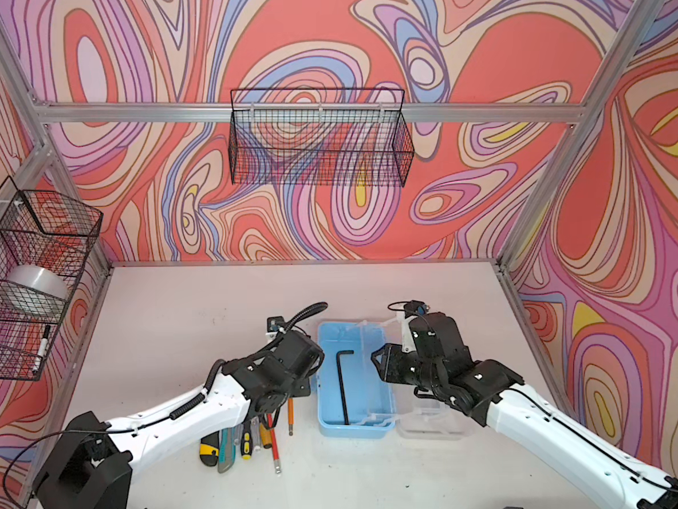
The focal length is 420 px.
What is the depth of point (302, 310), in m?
0.651
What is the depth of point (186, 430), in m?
0.486
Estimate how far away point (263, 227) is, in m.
1.192
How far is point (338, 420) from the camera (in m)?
0.928
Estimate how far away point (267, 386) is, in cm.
58.3
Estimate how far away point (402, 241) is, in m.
1.242
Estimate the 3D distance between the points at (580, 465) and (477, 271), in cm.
86.5
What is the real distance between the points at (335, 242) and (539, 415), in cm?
81.2
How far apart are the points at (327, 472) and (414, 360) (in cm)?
32.5
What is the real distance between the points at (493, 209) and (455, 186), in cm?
15.5
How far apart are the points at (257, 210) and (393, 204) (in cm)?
36.9
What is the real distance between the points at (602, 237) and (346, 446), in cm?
70.3
